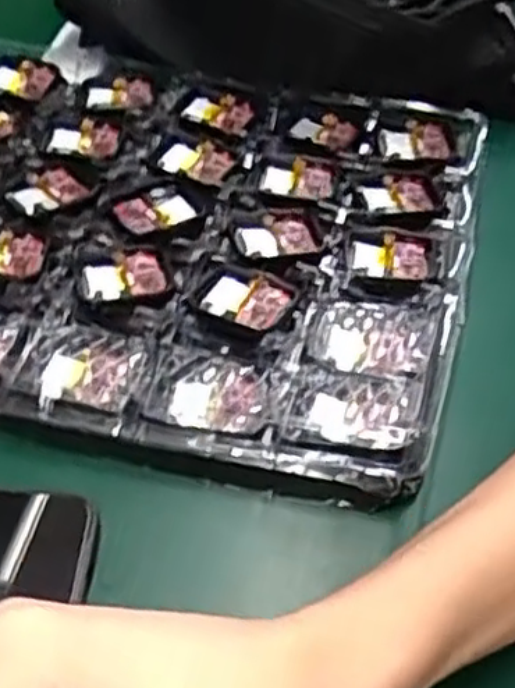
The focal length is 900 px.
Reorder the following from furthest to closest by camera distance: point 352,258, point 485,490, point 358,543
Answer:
1. point 352,258
2. point 358,543
3. point 485,490

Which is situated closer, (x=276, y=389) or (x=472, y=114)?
(x=276, y=389)

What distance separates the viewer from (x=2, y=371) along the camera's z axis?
14.85 inches

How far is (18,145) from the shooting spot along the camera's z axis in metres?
0.50

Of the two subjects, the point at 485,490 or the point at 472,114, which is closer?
the point at 485,490

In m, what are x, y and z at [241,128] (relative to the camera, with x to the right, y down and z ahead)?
(-0.008, -0.111, 0.519)

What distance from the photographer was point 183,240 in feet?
1.44

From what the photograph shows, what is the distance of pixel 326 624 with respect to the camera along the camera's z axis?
0.24 metres

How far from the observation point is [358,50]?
1.761 ft

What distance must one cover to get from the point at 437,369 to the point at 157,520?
0.428 feet

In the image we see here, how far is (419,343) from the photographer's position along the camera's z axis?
15.79 inches

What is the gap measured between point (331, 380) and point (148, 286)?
9.6 centimetres

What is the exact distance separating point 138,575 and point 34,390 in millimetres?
87

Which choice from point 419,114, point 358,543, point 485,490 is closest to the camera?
point 485,490

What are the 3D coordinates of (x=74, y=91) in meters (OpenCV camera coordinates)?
(-0.104, -0.139, 0.558)

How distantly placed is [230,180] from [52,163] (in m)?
0.09

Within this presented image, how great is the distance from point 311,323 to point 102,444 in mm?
111

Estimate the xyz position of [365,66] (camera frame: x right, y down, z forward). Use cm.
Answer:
(6.2, -15.2, 55.3)

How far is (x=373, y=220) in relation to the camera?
0.46 m

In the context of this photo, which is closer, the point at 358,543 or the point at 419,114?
the point at 358,543

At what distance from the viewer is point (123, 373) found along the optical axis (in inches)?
15.02

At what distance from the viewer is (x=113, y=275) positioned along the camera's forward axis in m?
0.42

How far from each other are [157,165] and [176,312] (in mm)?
113
